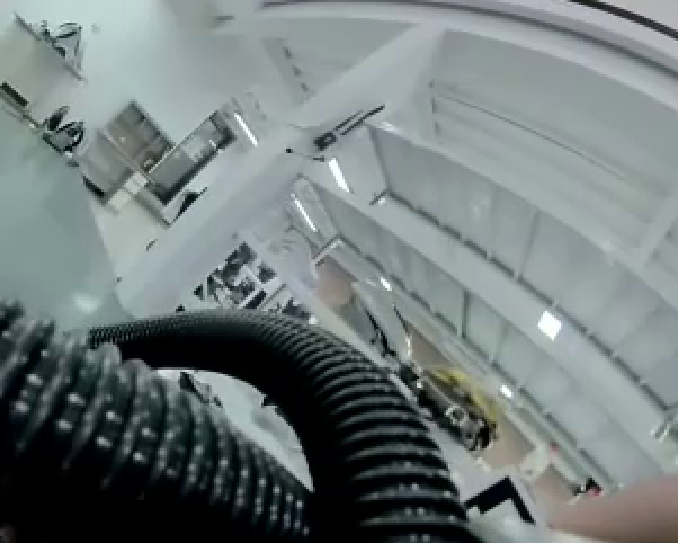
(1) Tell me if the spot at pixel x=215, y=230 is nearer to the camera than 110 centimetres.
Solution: no
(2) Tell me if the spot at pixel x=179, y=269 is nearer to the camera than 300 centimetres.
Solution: yes
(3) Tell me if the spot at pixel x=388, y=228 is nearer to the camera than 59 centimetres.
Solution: no
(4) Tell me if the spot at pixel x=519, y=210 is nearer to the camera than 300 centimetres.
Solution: yes
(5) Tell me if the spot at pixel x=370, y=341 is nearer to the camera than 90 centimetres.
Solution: no
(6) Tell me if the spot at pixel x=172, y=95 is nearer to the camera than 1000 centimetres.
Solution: yes
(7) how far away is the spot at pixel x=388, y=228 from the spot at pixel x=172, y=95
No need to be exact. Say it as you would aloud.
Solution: four hundred sixty-two centimetres
